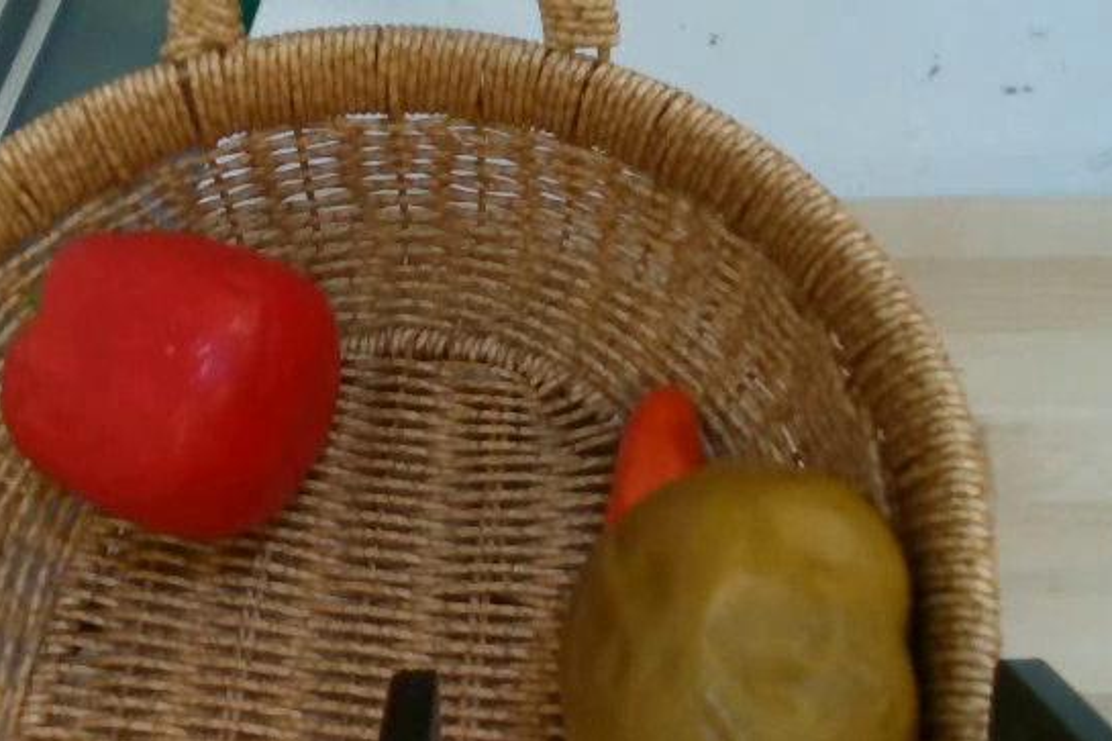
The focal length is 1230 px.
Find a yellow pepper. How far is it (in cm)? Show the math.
Pixel: (741, 684)
Opposite edges: (564, 691), (912, 675)
Size in pixels = sqrt((912 - 564)**2 + (691 - 675)**2) = 348 px
Actual size ~ 6.4 cm
Depth = focal length * actual size / size in pixels = 1230 * 6.4 / 348 = 22.6 cm
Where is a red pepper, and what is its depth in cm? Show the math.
Pixel: (168, 376)
Opposite edges: (25, 322), (324, 437)
Size in pixels = sqrt((324 - 25)**2 + (437 - 322)**2) = 320 px
Actual size ~ 7.4 cm
Depth = focal length * actual size / size in pixels = 1230 * 7.4 / 320 = 28.4 cm
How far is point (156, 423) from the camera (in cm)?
27.4
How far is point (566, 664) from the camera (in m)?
0.249
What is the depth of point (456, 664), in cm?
30.8
